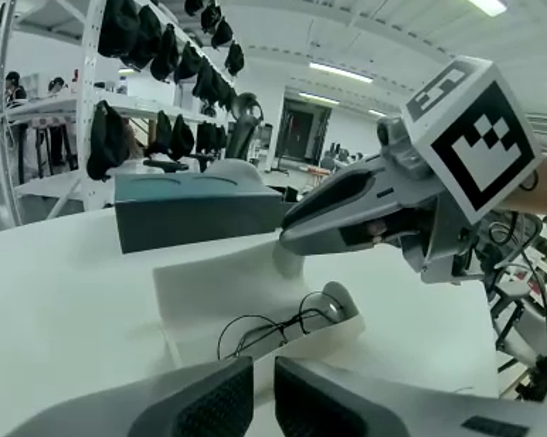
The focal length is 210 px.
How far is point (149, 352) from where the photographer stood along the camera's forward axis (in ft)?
0.416

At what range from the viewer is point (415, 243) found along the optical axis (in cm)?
15.5

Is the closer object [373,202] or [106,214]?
[373,202]

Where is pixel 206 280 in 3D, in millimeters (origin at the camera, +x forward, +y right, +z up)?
(168, -56, -51)

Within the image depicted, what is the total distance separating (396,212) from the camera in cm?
13.9

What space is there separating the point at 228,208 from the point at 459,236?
0.871 feet

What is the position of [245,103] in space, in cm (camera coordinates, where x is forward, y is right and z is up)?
(112.8, -14.6, 63.3)

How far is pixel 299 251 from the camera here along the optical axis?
19.1cm

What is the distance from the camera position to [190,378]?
0.065 meters

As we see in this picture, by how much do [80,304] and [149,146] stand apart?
106.7 centimetres

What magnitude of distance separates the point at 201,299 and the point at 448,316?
1.061 feet

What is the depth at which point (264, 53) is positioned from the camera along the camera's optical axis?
3.753 metres

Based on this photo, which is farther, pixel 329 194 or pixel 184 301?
pixel 329 194

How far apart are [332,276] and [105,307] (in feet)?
0.875

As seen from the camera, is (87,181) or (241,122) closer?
(87,181)

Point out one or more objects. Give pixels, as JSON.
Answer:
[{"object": "case", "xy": [231, 292]}]

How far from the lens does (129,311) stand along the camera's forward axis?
157 millimetres

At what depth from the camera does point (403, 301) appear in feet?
0.823
